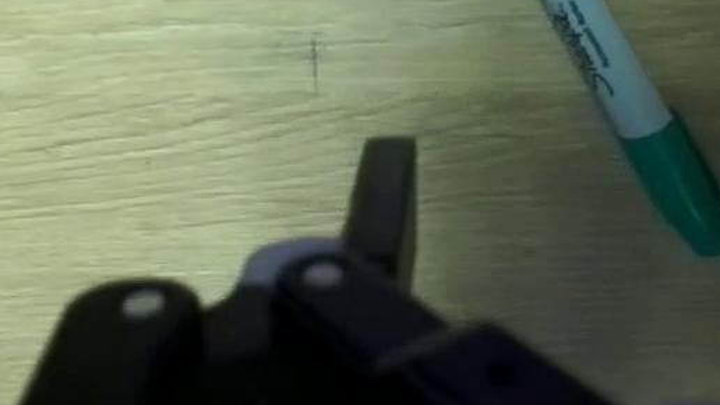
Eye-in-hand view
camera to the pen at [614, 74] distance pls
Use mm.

About 313 millimetres from the camera.

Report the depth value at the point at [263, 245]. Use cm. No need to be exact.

Approximately 37 centimetres.

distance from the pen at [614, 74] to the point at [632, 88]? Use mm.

Roughly 7 millimetres.

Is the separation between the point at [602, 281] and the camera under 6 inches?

no

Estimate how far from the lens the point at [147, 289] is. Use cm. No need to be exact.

Roughly 12 centimetres.

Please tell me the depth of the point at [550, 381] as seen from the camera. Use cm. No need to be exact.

Maybe 9 centimetres.

